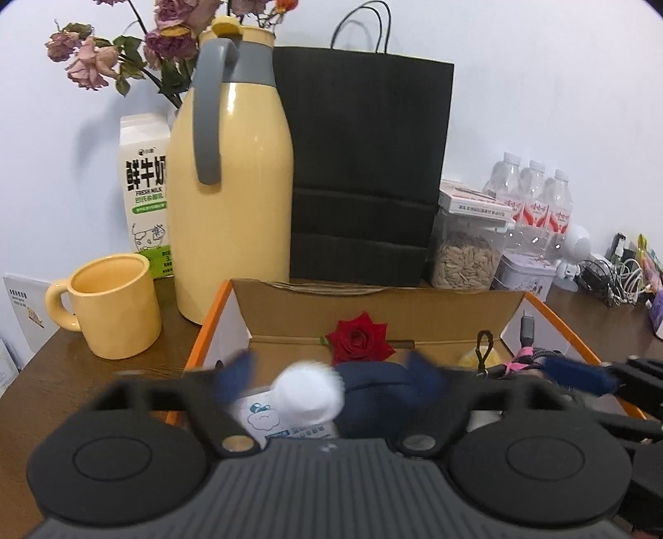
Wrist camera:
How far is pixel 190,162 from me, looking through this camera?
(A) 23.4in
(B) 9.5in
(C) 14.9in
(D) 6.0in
B
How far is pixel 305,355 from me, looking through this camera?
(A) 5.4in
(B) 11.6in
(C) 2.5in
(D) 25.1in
B
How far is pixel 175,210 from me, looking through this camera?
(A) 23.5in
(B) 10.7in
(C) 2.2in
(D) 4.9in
B
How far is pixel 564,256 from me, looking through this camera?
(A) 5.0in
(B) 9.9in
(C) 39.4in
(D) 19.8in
D
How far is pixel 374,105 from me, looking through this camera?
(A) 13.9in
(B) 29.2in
A
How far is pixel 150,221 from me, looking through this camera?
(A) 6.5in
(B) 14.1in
B
